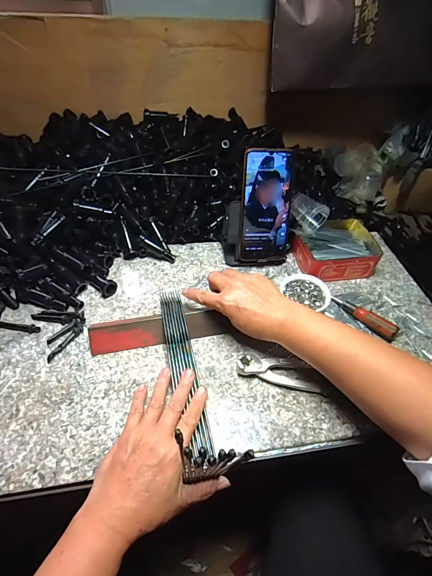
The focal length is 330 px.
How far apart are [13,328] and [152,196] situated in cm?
30.0

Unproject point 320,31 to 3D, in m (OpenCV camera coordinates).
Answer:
(0.165, -0.405, 0.520)

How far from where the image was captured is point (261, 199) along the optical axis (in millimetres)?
504

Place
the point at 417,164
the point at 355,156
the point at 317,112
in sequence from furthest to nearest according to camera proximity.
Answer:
the point at 317,112 → the point at 355,156 → the point at 417,164

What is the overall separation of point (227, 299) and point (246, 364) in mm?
88

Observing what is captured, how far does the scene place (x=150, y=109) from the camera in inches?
25.61

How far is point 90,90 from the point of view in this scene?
1.990 ft

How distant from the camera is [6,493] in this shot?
1.057 ft

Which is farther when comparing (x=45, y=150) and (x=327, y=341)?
(x=45, y=150)

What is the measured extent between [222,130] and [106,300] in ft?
1.370

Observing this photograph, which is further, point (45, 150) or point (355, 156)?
point (355, 156)

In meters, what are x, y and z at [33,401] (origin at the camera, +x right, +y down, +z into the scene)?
(-0.212, 0.132, 0.383)

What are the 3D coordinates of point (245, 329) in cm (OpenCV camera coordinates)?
(3.6, 5.1, 40.2)

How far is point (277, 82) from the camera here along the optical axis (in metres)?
0.570

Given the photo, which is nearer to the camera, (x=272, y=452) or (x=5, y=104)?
(x=272, y=452)

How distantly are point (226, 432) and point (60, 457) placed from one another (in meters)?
0.178

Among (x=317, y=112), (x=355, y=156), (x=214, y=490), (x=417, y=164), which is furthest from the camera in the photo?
(x=317, y=112)

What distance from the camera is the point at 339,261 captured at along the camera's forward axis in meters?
0.518

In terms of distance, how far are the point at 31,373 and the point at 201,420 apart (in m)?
0.219

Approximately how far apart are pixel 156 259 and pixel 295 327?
0.275 meters

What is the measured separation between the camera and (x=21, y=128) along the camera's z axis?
0.625 meters

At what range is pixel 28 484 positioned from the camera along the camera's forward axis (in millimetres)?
327

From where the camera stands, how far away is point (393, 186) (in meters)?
0.701
